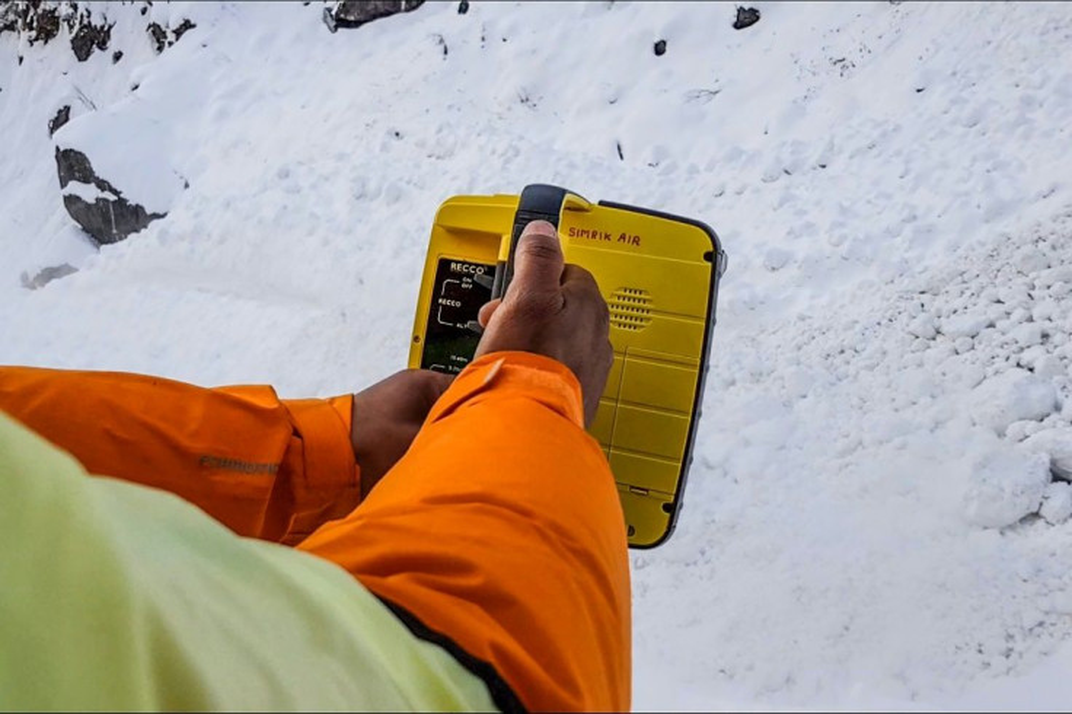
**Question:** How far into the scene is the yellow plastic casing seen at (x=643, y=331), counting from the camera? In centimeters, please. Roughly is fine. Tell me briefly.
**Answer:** Roughly 77 cm.

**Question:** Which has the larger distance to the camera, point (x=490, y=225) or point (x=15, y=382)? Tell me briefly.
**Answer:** That's point (x=490, y=225).

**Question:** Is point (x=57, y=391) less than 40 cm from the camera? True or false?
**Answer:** False

